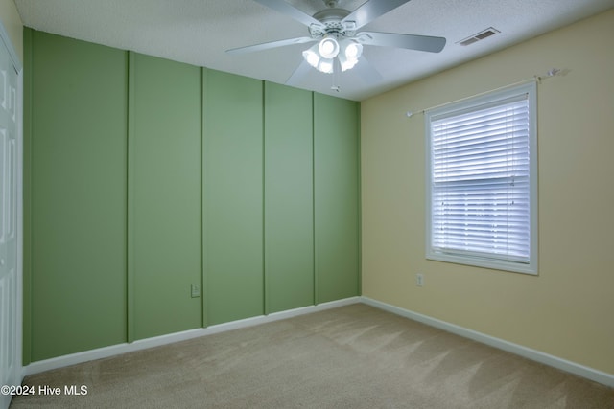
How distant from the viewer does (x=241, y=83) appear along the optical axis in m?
3.58

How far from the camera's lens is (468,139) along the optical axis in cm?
327

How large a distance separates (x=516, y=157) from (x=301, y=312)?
267 cm

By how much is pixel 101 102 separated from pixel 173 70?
27.3 inches

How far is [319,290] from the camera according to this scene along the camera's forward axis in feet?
13.6

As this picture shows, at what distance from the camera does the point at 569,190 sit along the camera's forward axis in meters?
2.58

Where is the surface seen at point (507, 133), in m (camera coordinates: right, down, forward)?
(1.71, -0.60, 2.94)

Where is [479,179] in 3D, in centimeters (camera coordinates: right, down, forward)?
(158, -23, 317)

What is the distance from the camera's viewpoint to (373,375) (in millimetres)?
2535

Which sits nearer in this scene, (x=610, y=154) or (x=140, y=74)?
(x=610, y=154)

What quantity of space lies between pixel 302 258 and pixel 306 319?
68cm

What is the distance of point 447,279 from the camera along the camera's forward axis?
3.45m

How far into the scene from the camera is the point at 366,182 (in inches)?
175

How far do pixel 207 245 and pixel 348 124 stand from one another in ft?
7.70

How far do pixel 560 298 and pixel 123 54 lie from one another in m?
4.04

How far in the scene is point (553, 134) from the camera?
2662 mm

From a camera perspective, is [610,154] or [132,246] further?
[132,246]

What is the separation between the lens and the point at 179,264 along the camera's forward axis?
3209 millimetres

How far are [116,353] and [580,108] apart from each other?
410 centimetres

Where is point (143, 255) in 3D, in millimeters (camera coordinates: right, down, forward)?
(-1436, 446, 3029)

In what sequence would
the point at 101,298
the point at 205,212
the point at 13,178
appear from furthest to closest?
the point at 205,212, the point at 101,298, the point at 13,178

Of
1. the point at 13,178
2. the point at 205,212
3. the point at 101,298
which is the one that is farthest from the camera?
the point at 205,212

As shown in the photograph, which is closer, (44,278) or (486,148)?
(44,278)
